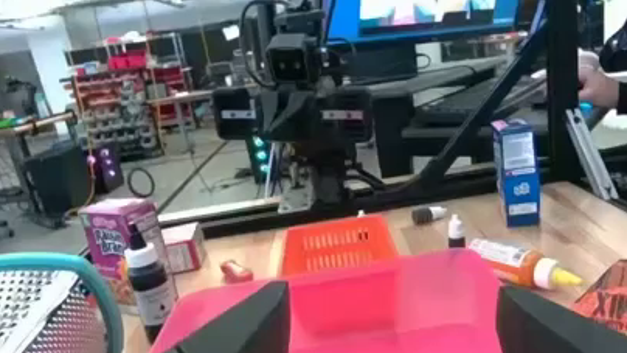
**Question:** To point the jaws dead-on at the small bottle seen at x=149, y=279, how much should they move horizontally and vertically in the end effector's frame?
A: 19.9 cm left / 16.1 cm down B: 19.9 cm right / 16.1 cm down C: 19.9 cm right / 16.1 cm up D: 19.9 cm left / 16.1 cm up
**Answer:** A

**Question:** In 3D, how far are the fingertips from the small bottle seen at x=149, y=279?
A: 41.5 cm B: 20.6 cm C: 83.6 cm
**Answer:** A

